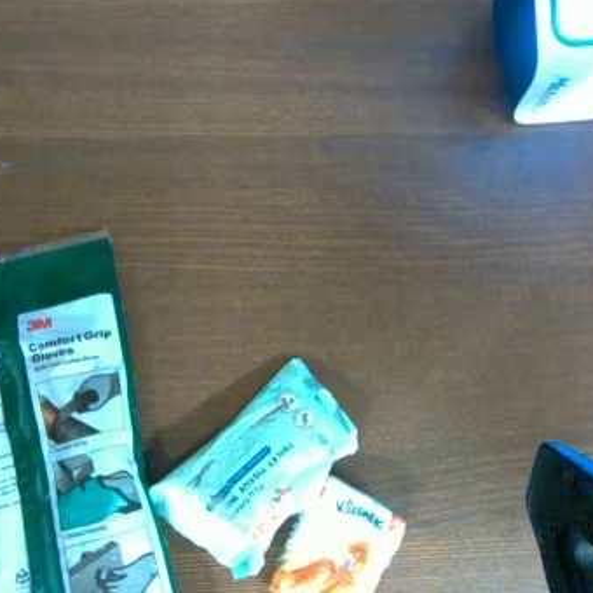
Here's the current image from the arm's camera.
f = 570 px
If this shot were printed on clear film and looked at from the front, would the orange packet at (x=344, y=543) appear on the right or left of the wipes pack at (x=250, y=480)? Right.
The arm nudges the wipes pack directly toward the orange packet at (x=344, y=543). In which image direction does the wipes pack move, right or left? Right.
